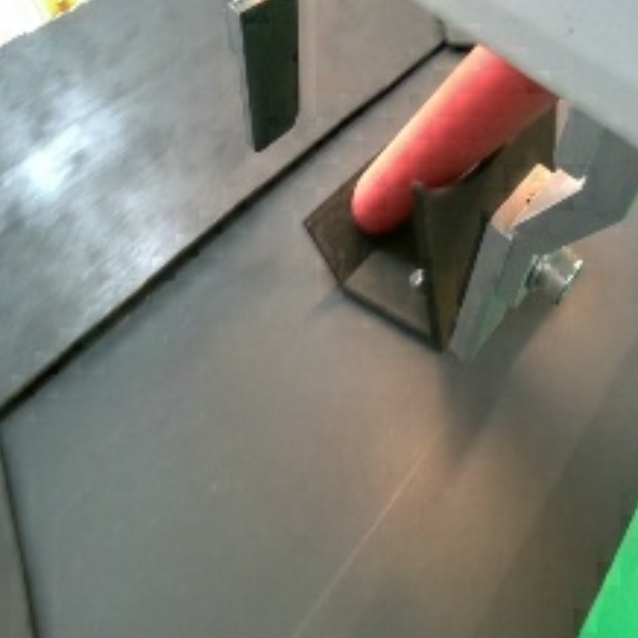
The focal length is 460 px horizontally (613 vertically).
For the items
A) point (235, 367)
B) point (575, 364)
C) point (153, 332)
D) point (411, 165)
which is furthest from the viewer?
point (153, 332)

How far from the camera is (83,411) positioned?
1.004 ft

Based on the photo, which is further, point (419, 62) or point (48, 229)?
point (419, 62)

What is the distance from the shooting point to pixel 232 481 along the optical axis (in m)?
0.234

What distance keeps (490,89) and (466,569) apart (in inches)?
5.64

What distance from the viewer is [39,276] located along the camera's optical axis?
34.8 centimetres

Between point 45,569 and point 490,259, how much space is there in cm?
24.3

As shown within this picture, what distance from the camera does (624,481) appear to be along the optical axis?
0.175 metres

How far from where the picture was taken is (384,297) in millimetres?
272

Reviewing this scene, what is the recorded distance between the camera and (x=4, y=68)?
376mm

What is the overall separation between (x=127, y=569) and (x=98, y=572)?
1.6 cm

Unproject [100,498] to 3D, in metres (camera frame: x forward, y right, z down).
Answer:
(0.253, -0.119, 0.074)

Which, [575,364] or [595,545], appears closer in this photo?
[595,545]

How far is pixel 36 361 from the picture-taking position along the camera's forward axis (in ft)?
1.104

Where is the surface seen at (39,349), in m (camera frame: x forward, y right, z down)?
(0.338, -0.204, 0.017)

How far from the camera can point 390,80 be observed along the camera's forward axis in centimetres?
47.7

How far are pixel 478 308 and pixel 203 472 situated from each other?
172 mm

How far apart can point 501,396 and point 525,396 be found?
0.034 ft

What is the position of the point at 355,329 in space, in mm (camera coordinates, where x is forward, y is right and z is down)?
(275, 22, 4)

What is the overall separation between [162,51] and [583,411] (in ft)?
1.312

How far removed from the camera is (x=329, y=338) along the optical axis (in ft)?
0.908

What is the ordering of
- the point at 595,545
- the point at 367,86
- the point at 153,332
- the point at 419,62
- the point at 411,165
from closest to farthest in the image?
1. the point at 595,545
2. the point at 411,165
3. the point at 153,332
4. the point at 367,86
5. the point at 419,62

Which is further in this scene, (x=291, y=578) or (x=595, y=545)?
(x=291, y=578)
